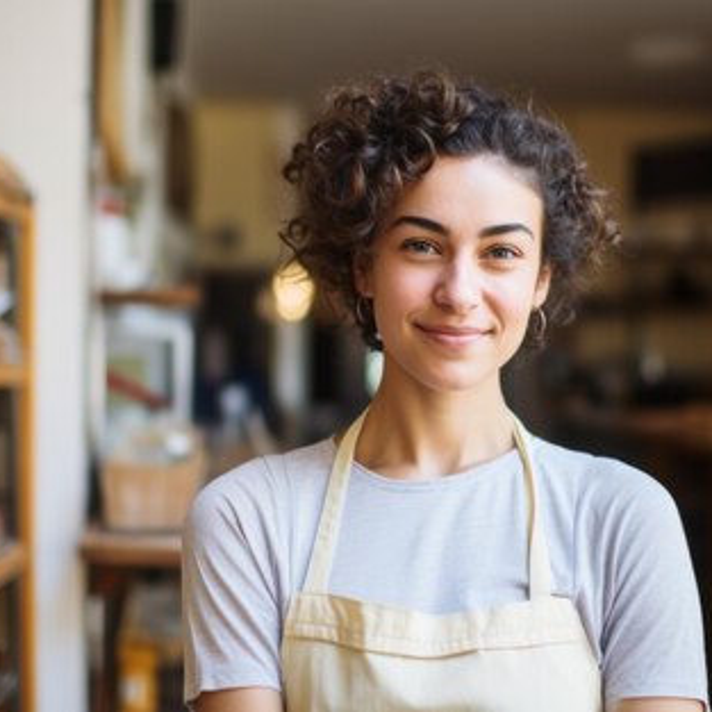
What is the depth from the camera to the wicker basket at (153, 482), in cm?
243.0
